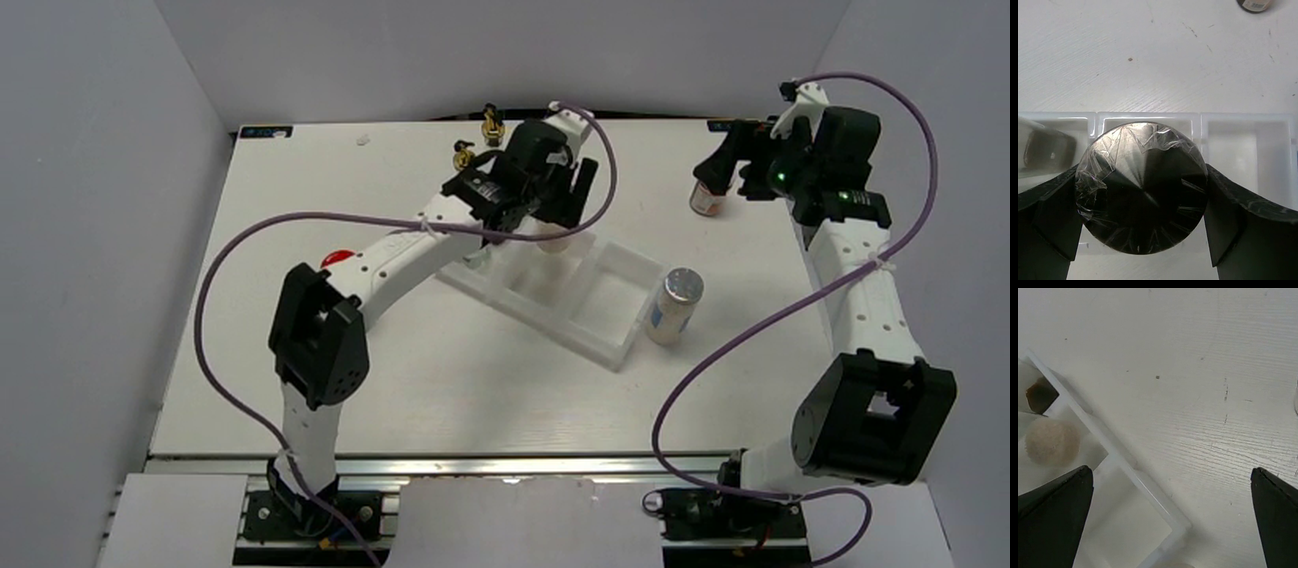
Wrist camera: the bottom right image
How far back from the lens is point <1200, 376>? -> 43 centimeters
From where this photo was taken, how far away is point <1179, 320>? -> 47 centimeters
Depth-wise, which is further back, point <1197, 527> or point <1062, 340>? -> point <1062, 340>
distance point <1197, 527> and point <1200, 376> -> 21 centimeters
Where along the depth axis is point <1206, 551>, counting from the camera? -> 36 centimeters
